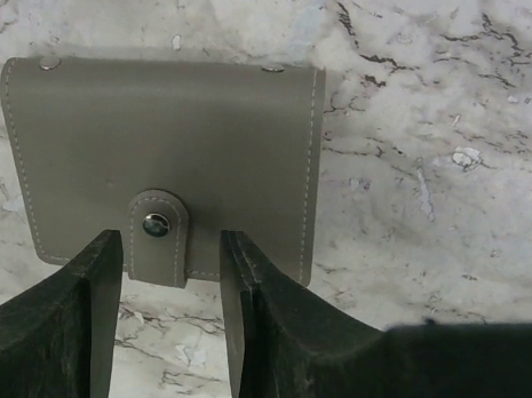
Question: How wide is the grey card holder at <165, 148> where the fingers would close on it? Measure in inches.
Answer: 4.0

